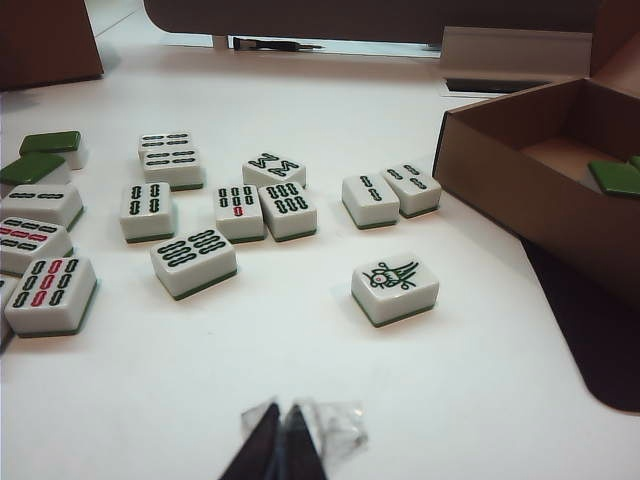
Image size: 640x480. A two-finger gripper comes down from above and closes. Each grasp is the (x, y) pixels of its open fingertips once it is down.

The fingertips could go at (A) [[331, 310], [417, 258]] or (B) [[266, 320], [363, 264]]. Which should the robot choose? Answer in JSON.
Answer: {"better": "A", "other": "slips"}

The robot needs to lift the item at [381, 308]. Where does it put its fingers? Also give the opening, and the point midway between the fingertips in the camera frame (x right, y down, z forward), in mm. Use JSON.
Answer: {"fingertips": [[344, 327], [445, 278]], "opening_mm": 80, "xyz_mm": [42, 37, 277]}

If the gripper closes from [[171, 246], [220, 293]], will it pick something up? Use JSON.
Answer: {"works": true}

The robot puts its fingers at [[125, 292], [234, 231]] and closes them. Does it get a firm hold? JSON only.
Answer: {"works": false, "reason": "blocked"}

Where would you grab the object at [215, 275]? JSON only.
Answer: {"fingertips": [[144, 262], [187, 304]]}

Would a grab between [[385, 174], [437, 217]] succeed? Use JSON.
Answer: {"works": true}

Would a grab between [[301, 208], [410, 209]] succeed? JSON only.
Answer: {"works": false, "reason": "finger_hits_object"}

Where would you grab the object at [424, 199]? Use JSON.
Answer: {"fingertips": [[336, 181], [380, 240]]}

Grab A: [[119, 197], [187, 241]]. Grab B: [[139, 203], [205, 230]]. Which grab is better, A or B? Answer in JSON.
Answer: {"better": "A", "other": "finger_hits_object"}

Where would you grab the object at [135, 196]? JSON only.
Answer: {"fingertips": [[110, 222], [190, 214]]}

